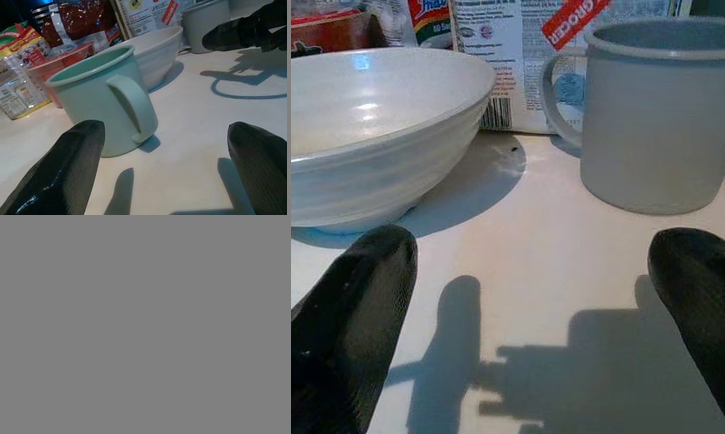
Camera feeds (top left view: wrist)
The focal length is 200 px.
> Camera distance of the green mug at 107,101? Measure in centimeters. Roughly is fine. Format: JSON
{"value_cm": 16}
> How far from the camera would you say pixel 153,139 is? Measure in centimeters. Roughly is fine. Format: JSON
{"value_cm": 19}
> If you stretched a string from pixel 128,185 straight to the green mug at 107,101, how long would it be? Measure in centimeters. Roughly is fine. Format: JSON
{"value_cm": 7}
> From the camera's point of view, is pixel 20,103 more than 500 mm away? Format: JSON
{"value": false}
